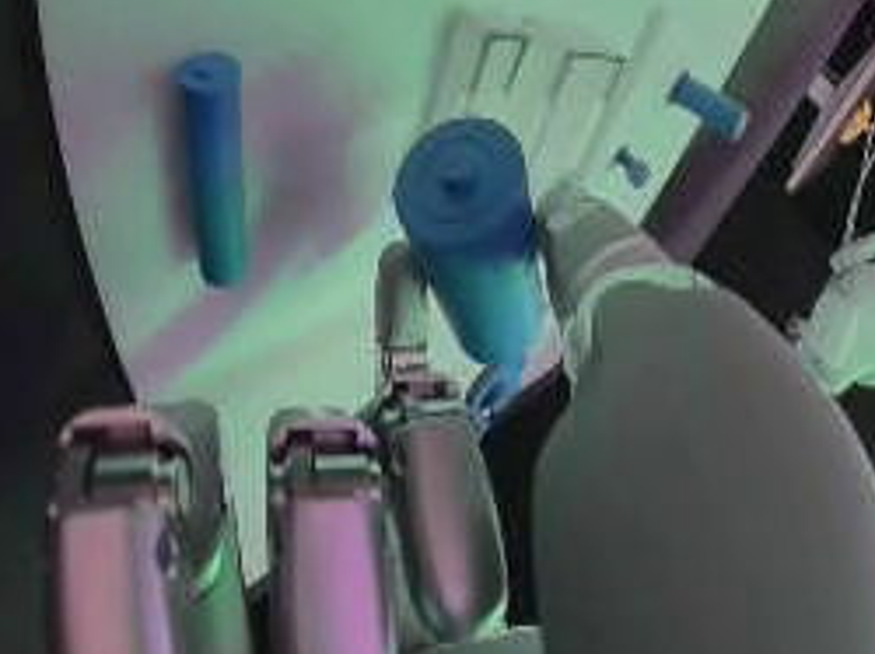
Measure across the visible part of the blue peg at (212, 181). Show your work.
Actual size ≈ 4.8 cm
Endpoints: (205, 53), (218, 287)
Apparent size = √((218 − 205)² + (287 − 53)²) = 234 px
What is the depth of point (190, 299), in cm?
12.4
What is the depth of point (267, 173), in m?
0.119
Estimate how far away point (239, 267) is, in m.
0.111
